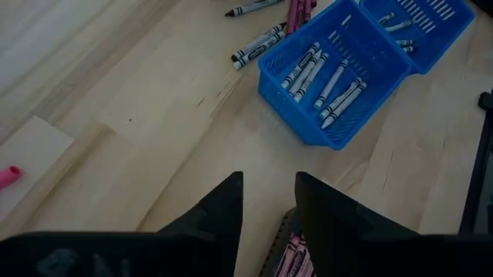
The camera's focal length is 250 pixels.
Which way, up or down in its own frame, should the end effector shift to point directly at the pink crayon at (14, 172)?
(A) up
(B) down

(B) down

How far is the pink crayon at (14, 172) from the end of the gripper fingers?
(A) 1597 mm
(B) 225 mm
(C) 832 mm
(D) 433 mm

(B) 225 mm

